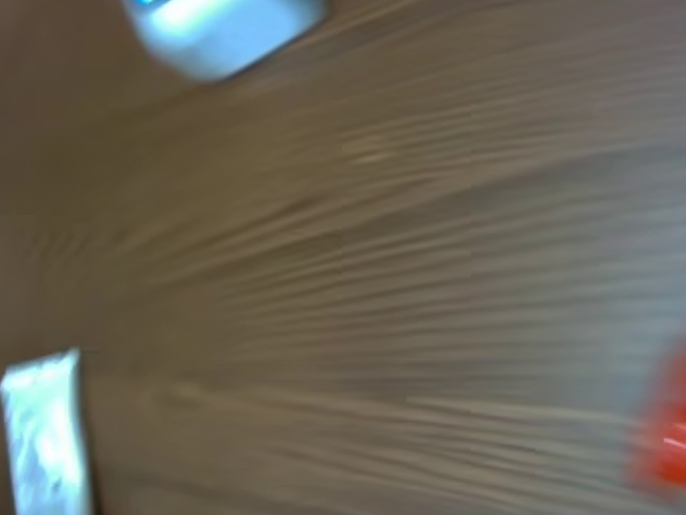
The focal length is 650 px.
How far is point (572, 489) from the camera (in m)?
0.314
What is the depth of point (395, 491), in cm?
37.4
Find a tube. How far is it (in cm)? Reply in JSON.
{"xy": [41, 383], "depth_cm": 55.8}
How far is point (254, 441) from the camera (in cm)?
43.9
